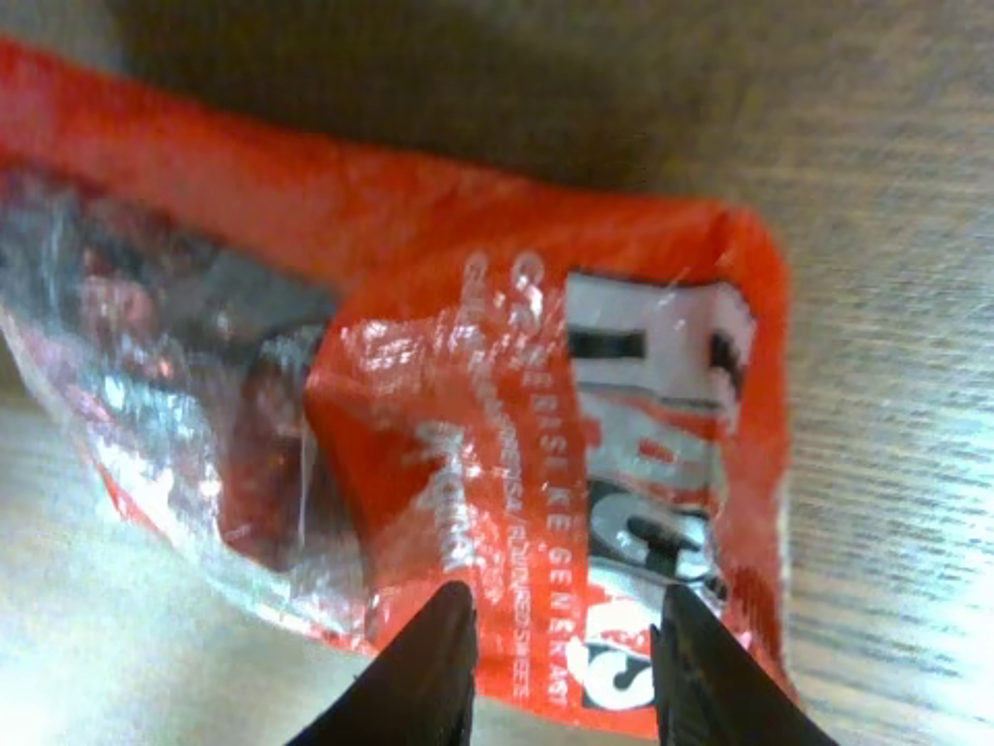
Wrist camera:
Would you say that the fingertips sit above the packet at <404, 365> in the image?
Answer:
no
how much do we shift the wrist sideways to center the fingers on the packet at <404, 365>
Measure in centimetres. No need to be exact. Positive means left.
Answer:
+2
